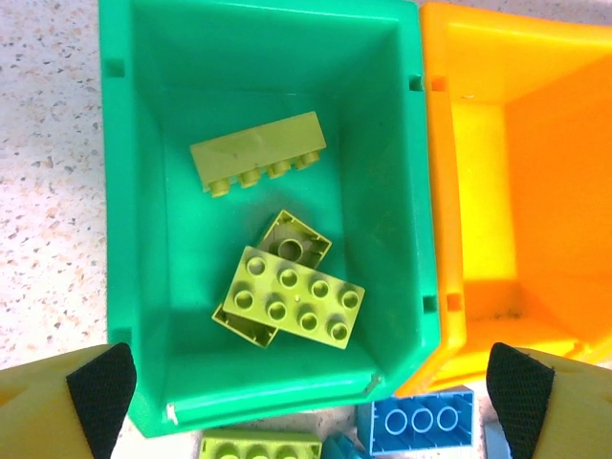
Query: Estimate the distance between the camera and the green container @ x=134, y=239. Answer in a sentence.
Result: The distance between the camera and the green container @ x=134, y=239 comes out to 4.8 in.
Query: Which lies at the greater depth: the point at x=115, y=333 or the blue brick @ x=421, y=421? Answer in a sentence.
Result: Between the point at x=115, y=333 and the blue brick @ x=421, y=421, the one lying at greater depth is the blue brick @ x=421, y=421.
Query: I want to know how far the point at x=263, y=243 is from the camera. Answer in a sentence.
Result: Looking through the camera, the point at x=263, y=243 is about 7.5 in away.
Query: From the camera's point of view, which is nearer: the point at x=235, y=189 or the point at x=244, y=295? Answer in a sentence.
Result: Checking the point at x=235, y=189 against the point at x=244, y=295, the one with less depth is the point at x=244, y=295.
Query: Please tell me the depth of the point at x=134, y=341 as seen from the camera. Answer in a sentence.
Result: From where the picture was taken, the point at x=134, y=341 is about 4.8 in away.
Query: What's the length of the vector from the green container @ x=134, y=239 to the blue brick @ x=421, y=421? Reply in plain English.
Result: Straight-line distance, the green container @ x=134, y=239 to the blue brick @ x=421, y=421: 7.1 in.
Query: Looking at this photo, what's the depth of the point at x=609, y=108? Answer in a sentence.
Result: The depth of the point at x=609, y=108 is 7.3 in.
